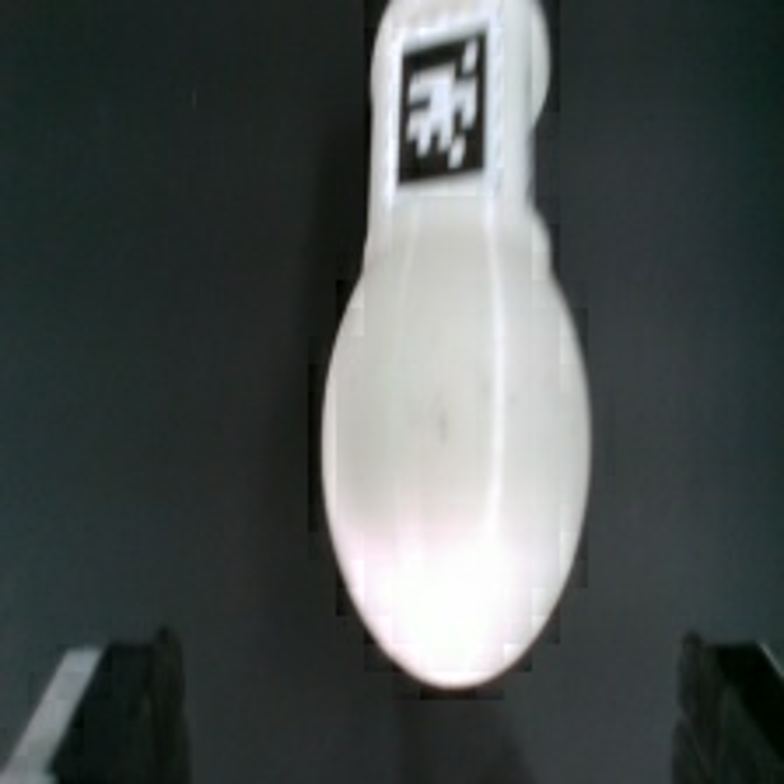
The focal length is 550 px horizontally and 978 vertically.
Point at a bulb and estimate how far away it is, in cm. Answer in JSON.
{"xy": [456, 435], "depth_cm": 10.0}
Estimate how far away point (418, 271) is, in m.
0.108
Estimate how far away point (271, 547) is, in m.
0.154
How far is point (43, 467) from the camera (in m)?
0.153
